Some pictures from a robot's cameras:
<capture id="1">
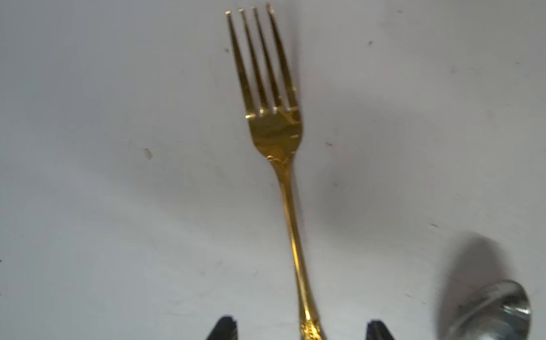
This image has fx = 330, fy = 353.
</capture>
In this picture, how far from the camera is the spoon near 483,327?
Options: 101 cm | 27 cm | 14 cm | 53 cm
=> 14 cm
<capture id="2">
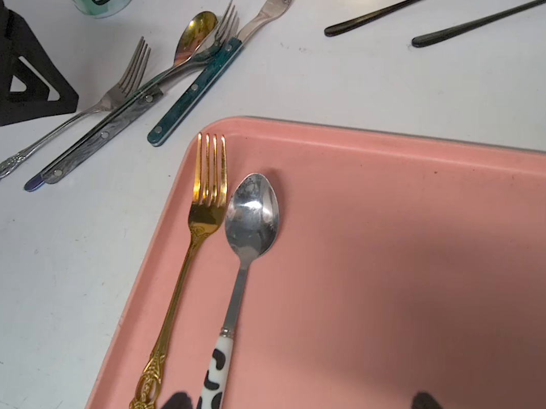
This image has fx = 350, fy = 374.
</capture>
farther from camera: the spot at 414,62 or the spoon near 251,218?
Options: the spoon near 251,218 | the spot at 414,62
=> the spot at 414,62
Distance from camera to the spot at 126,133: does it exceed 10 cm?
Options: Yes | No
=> Yes
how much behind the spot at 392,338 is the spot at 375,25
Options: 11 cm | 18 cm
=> 11 cm
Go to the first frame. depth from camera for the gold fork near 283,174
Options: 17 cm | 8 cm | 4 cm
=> 17 cm
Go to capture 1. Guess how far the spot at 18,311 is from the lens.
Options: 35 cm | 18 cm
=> 18 cm
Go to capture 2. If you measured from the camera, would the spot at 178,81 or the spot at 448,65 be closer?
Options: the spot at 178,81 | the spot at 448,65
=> the spot at 448,65
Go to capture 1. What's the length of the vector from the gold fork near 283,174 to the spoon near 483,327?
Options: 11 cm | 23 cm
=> 11 cm
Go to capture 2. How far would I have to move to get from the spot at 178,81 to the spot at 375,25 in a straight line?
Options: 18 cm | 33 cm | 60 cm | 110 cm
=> 18 cm
